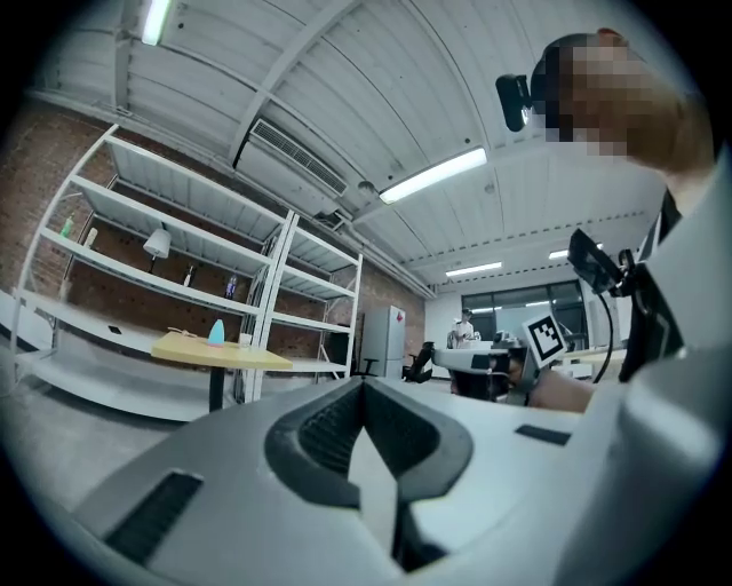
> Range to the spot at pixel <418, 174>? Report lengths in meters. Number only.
1.52
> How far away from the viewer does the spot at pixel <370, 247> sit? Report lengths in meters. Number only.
3.05
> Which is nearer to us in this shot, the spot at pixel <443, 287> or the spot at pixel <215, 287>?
spot at pixel <215, 287>
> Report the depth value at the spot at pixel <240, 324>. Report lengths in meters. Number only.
1.57
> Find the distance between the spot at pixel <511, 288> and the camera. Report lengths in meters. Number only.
3.87
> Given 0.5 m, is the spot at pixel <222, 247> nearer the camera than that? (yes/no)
No
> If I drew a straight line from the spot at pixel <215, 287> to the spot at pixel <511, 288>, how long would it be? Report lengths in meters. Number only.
6.01
